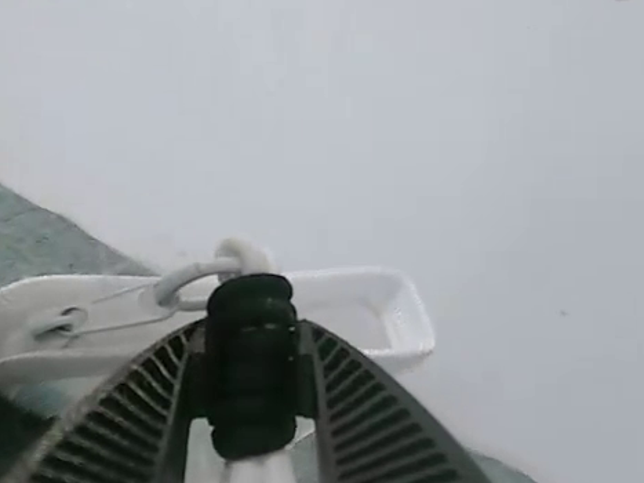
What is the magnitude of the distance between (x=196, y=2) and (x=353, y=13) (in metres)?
0.117

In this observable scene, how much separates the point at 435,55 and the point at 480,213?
11.3 centimetres

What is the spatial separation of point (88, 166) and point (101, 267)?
0.086 metres

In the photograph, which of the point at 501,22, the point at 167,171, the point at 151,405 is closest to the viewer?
the point at 151,405

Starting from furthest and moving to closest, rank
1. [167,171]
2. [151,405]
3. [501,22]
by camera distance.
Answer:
[167,171]
[501,22]
[151,405]

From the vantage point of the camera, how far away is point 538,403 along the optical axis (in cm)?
46.2

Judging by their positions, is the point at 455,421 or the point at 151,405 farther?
the point at 455,421

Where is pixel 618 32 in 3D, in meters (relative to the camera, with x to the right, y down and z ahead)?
(0.189, -0.133, 0.399)

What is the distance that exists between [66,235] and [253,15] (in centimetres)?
23.2

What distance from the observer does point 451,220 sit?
44.5 cm

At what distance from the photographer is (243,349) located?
12.3cm

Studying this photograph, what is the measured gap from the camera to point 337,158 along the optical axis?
1.502 feet

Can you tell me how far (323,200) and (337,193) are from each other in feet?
0.040

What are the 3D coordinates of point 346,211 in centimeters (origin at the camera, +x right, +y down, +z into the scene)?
(1.9, -2.2, 46.7)

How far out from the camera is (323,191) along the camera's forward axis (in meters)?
0.467

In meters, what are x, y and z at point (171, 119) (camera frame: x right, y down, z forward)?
(-0.117, -0.095, 0.476)

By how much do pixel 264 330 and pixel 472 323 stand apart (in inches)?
14.13

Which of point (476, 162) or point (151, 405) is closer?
point (151, 405)

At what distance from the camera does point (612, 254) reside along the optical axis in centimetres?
42.8

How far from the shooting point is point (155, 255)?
51.0 cm

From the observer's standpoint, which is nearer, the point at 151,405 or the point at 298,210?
the point at 151,405

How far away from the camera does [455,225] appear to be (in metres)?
0.445

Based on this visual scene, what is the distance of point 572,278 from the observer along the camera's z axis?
1.431 ft
